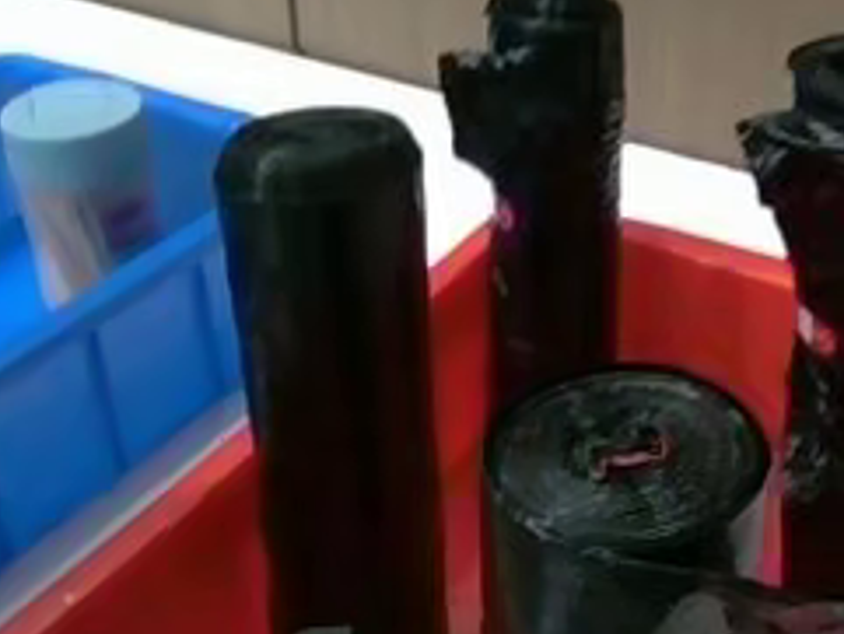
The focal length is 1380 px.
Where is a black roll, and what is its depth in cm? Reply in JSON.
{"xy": [316, 183], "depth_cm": 28.6}
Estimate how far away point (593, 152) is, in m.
0.397
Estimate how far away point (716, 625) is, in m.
0.199
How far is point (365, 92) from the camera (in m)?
0.705
